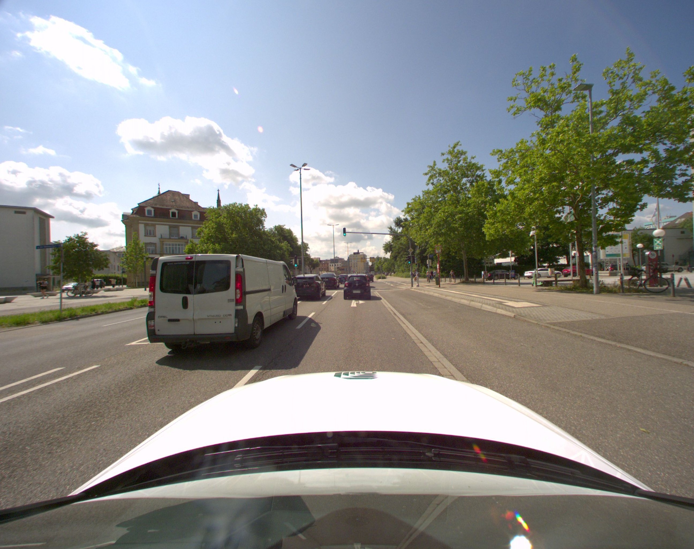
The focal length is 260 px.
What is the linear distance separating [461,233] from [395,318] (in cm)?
1750

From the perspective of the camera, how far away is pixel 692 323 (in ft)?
17.9

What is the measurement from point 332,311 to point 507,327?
19.3 feet

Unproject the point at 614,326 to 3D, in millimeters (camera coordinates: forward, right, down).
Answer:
(5684, 5750, 1145)

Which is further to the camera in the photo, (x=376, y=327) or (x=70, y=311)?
(x=70, y=311)

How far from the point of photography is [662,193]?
11.3 metres

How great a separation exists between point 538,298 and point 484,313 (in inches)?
124

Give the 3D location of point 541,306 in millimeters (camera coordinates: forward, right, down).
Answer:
(8353, 6104, 1057)

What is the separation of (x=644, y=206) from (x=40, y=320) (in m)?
26.1

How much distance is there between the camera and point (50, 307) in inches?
634

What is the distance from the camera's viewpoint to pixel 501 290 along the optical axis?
13601 mm

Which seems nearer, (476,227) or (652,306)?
(652,306)

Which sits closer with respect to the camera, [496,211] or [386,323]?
[386,323]

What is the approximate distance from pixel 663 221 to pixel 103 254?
66.2 m

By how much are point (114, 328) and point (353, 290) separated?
401 inches

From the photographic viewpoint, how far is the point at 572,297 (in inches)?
382

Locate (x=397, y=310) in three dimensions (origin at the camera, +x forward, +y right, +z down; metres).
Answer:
(10.22, 1.81, 1.47)

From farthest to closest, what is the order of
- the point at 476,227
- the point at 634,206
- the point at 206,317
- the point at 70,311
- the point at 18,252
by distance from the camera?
the point at 18,252 > the point at 476,227 > the point at 70,311 > the point at 634,206 > the point at 206,317

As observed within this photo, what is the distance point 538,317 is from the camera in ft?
23.2

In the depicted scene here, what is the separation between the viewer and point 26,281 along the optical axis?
39.3m

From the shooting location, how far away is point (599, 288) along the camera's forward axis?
11006 mm

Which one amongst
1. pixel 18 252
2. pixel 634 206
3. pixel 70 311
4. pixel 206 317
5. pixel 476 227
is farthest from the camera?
pixel 18 252

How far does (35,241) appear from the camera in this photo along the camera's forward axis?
40100mm
